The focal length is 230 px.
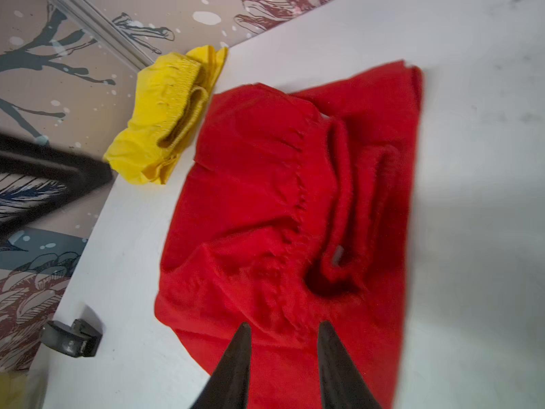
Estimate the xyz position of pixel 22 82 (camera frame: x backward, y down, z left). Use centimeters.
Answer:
(-50.2, -23.6, 51.7)

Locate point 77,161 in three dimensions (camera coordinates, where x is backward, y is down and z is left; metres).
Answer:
(-0.139, -0.023, 0.112)

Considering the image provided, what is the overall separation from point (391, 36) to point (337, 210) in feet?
0.766

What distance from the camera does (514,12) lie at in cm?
19.8

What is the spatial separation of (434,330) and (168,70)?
0.563 m

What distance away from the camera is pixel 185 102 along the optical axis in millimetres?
429

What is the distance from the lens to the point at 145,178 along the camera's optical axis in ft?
1.375

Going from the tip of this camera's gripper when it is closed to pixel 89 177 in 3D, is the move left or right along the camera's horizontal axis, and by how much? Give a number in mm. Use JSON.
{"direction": "left", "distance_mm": 113}

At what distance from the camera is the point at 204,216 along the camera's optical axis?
0.292 meters

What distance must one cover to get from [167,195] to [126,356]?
23.2 cm

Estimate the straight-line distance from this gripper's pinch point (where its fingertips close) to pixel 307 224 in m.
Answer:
0.105

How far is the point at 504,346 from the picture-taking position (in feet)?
0.451

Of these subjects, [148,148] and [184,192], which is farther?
[148,148]

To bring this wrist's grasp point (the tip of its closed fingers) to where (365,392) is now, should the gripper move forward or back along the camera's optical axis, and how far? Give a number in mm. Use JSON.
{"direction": "back", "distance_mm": 35}

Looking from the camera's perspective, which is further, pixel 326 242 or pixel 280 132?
pixel 280 132

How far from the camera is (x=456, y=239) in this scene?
16.9 centimetres

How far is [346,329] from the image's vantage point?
174 mm

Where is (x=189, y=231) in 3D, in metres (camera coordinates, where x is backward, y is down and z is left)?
(-0.287, 0.031, 0.100)

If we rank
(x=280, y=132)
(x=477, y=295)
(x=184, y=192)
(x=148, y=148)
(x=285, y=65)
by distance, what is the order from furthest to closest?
1. (x=148, y=148)
2. (x=285, y=65)
3. (x=184, y=192)
4. (x=280, y=132)
5. (x=477, y=295)

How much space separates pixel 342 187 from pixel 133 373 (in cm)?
35.3

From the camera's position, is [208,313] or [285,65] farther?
[285,65]

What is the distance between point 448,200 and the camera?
18.0 centimetres

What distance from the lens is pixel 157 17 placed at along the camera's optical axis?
53.1 centimetres

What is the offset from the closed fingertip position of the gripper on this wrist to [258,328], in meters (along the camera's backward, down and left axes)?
(-0.080, 0.038, 0.014)

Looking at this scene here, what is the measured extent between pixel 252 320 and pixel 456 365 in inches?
5.56

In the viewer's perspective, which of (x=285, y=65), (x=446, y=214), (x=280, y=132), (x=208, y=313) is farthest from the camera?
(x=285, y=65)

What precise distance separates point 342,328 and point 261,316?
63mm
